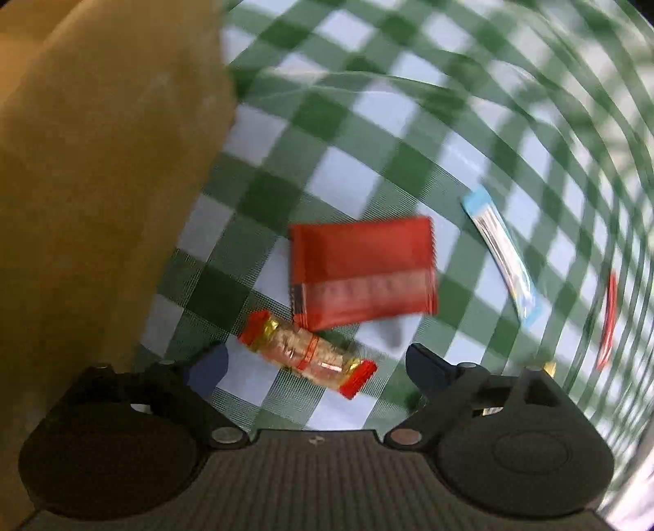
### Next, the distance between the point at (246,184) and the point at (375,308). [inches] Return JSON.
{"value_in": 3.6}

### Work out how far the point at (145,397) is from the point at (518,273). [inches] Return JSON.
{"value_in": 8.4}

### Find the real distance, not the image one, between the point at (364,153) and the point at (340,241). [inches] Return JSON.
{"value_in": 2.0}

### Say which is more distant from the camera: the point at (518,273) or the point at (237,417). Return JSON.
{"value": "point at (518,273)"}

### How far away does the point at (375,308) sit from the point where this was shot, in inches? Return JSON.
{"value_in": 6.0}

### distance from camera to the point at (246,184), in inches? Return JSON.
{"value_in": 5.7}

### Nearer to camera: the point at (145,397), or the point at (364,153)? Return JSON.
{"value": "point at (145,397)"}

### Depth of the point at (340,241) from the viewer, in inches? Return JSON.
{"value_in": 5.8}

